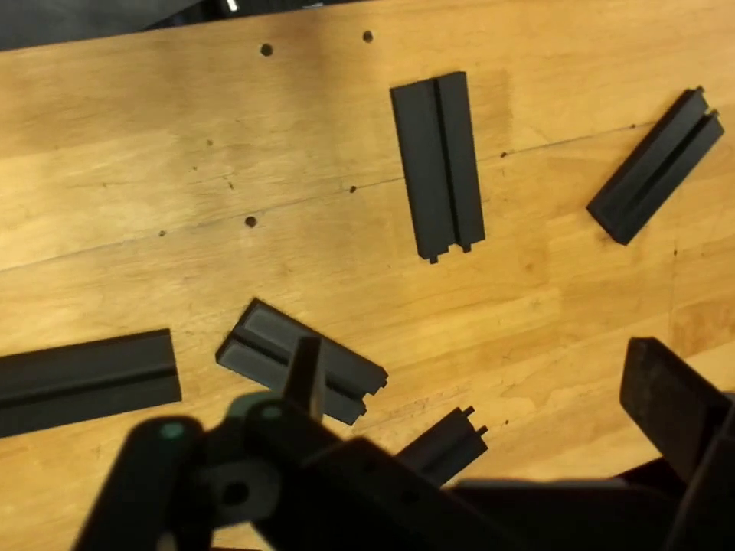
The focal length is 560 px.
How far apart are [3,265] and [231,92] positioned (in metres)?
0.21

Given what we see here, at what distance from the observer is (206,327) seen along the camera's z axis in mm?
477

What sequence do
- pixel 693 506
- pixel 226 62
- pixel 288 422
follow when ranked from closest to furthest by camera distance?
pixel 693 506 → pixel 288 422 → pixel 226 62

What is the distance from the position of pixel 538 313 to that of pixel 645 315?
0.484ft

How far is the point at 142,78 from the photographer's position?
0.40 metres

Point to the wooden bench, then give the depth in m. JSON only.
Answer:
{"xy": [108, 207], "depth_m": 0.418}

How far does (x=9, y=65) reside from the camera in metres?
0.37

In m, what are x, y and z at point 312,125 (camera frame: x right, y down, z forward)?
(-0.043, -0.118, 0.445)

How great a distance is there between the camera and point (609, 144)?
0.54 metres

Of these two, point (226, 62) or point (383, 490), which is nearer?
point (383, 490)

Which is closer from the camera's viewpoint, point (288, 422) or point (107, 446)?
point (288, 422)

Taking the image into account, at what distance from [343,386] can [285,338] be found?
80mm

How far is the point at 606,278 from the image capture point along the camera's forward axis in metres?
0.60

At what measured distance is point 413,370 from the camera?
0.56 meters

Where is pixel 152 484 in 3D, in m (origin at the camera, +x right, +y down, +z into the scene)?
(-0.035, 0.035, 0.093)

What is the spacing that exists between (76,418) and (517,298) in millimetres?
416

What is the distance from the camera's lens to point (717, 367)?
710 mm

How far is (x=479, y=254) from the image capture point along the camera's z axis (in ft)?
1.76
